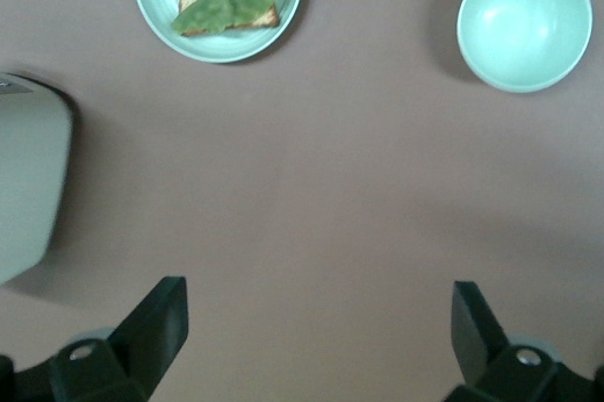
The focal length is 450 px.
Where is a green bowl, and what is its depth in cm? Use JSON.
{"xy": [524, 28], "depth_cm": 49.8}
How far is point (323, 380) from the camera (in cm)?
59.5
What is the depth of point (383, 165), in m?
0.546
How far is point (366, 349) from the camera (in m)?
0.584
